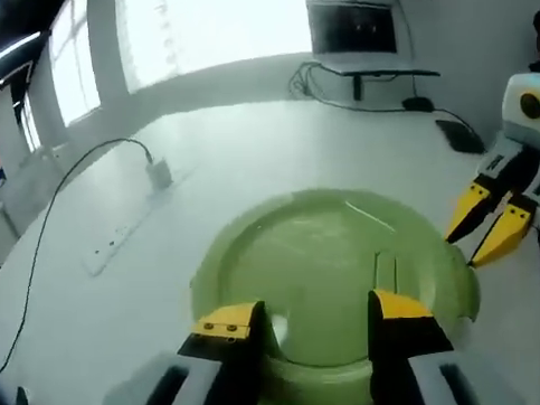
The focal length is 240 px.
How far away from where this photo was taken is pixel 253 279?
0.141 meters

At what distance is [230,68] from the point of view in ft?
3.956

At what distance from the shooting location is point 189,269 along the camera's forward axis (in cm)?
25.5

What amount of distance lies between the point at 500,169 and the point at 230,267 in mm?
233

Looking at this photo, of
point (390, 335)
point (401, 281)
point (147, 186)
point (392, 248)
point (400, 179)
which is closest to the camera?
point (390, 335)

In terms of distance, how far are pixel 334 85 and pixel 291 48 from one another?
34.7 cm

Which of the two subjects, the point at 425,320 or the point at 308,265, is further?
the point at 308,265

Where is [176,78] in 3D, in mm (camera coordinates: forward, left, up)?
(1393, 689, 841)

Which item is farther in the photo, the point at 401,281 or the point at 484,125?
the point at 484,125

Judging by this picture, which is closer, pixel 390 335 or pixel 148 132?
pixel 390 335

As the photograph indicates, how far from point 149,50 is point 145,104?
1.485ft

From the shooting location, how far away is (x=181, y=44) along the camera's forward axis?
4.017ft

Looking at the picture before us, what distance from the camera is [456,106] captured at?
29.64 inches

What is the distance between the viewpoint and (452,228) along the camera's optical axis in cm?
13.8

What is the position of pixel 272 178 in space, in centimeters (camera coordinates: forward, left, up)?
(37.5, -0.3, 3.8)

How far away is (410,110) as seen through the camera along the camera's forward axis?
557 mm

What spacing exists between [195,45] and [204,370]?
1610 mm

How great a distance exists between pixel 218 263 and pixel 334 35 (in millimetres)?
880

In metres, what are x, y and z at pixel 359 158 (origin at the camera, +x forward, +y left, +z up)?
(0.382, -0.152, 0.077)

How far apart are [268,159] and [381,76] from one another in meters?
0.782

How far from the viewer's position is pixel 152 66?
55.56 inches

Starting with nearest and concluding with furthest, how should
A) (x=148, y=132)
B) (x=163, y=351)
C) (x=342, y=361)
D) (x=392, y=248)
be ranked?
(x=342, y=361) < (x=392, y=248) < (x=163, y=351) < (x=148, y=132)

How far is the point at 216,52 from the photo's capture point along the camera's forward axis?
3.872 feet
